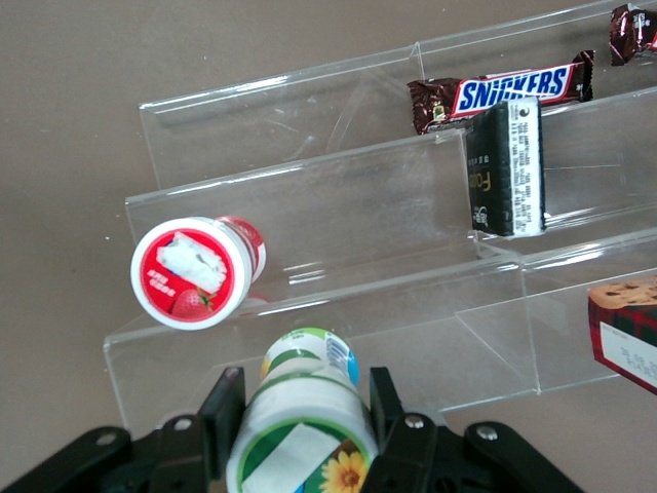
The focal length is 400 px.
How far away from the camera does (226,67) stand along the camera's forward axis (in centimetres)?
34.2

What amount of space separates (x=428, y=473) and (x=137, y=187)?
347mm

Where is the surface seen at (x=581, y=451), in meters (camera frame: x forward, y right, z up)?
(0.380, 0.241, -0.198)

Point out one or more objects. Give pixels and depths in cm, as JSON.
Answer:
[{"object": "cookie box", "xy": [626, 329], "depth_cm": 18.2}, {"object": "red-lidded gum bottle", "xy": [194, 271], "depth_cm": 18.6}, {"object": "green gum", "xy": [305, 411], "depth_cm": 13.2}]

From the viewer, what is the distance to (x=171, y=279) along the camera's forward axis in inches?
7.33

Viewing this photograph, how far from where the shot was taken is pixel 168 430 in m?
0.10

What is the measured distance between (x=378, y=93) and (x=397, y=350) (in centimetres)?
22.8

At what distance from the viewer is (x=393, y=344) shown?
224mm

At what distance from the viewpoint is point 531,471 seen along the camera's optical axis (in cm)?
8.5

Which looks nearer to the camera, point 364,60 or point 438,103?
point 438,103

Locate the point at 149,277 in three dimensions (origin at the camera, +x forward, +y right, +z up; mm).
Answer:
(186, -87, -14)

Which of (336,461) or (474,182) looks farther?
(474,182)

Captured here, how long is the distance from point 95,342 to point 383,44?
1.227 feet

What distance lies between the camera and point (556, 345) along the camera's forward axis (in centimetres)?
22.1

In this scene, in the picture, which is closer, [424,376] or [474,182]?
[424,376]

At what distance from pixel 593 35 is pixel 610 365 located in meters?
0.30

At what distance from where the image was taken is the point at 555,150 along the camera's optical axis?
0.34 m

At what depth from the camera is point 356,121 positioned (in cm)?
34.8
